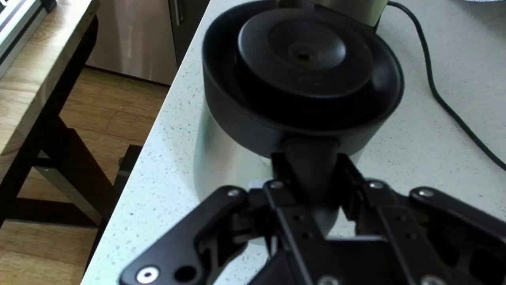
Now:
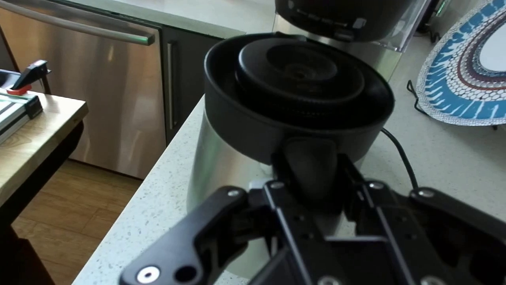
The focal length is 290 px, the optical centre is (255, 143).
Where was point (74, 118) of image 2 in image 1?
[89, 11]
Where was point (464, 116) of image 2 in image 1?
out of view
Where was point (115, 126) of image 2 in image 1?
[118, 25]
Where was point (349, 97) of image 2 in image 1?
moved
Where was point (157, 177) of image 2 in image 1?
[194, 58]
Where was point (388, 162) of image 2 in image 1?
[404, 40]
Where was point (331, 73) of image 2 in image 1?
moved
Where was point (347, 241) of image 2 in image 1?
on the gripper
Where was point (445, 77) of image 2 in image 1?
out of view
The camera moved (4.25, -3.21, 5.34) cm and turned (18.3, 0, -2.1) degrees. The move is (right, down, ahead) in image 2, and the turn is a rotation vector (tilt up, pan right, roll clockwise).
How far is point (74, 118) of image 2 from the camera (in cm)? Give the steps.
Same point in image 1: (89, 11)
Lens distortion: small
With the camera's turn undone = (89, 11) rotated by (-18.3, 0, 2.1) degrees = (106, 106)
Shift in x = 106 - 74 = 32 px
Pixels from centre = 106 - 255 = -149 px
Depth = (focal length * move right - pixels from centre * move ahead) / shift = (290 * 4.25 - (-149) * 5.34) / 32 = (1232.5 - (-795.66)) / 32 = 2028.16 / 32 = 63.4 cm
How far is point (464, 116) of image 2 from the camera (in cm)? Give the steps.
Same point in image 1: out of view, so can't triangulate
Depth: about 54.1 cm
